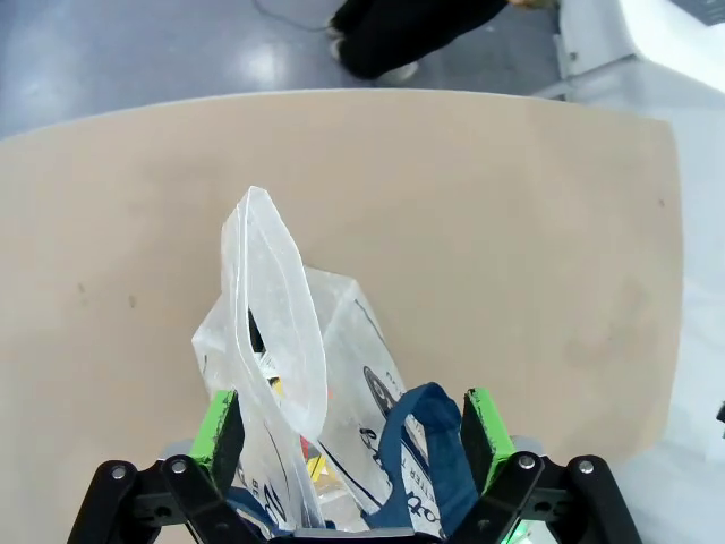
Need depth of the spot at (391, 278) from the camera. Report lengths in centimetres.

Maybe 42.9 centimetres.

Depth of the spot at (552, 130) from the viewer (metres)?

The spot at (552, 130) sits about 0.471 metres away.

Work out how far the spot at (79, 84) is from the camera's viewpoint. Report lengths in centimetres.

About 103.0 centimetres from the camera.

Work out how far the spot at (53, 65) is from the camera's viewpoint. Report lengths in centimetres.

Approximately 98.5 centimetres.

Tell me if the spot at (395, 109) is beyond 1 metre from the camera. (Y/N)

N.

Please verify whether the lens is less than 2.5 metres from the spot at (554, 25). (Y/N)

Y.

